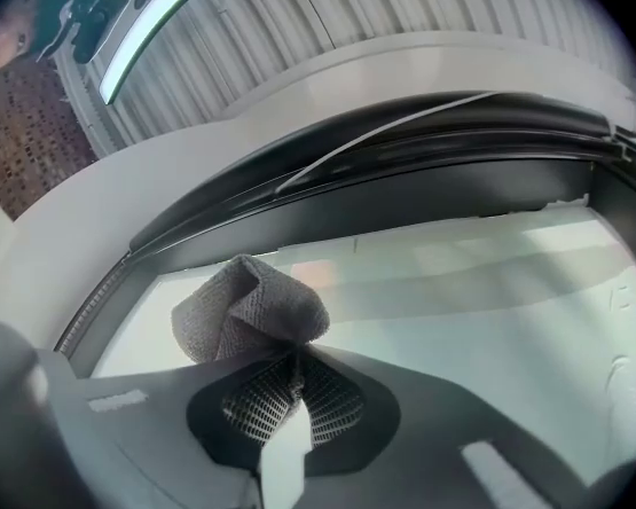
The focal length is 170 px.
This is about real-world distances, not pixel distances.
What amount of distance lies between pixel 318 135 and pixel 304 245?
112 millimetres

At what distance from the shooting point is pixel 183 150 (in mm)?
506

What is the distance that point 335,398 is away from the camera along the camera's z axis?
6.7cm

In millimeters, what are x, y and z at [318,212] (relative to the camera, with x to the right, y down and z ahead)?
(0, -40, 163)

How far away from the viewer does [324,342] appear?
10.8cm

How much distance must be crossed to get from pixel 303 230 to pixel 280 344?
119 millimetres

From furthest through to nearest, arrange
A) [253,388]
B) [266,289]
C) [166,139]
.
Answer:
1. [166,139]
2. [266,289]
3. [253,388]

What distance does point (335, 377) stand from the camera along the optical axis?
6.9 cm

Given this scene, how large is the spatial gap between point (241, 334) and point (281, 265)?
10.2cm

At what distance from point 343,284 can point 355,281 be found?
1.1 cm

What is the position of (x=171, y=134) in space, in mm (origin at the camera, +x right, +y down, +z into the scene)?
(-541, -467, 448)

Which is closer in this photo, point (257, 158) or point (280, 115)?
point (257, 158)

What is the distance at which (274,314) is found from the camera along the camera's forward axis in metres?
0.093

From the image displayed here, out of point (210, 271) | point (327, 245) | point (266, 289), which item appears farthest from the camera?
point (210, 271)

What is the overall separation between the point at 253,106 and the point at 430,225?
3.584 ft

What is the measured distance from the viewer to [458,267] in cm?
11.3

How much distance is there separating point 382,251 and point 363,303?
0.178 feet

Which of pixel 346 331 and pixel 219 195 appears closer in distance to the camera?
pixel 346 331

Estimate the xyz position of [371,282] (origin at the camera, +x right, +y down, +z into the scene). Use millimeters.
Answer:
(42, 22, 132)

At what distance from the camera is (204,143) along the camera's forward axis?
1.965ft

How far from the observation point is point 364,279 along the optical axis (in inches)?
5.38

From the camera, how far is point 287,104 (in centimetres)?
73.8

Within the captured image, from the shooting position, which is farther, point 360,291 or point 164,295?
point 164,295
